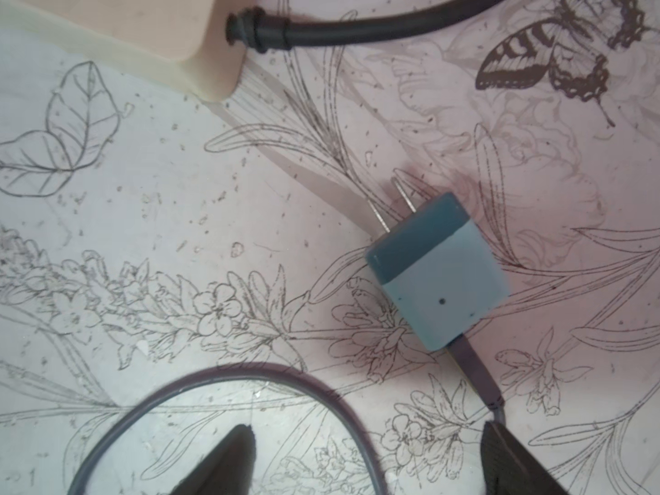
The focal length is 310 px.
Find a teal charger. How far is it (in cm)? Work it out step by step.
Location: (430, 260)
Opposite edges: (395, 303), (484, 239)
Size in pixels = sqrt((484 - 395)^2 + (303 - 239)^2) = 110 px
Physical size: about 4.0 cm
Depth = focal length * physical size / size in pixels = 310 * 4.0 / 110 = 11.3 cm
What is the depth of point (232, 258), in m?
0.137
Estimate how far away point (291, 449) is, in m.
0.143
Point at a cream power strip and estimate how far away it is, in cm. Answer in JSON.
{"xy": [160, 40], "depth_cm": 10.3}
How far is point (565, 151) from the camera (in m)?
0.142
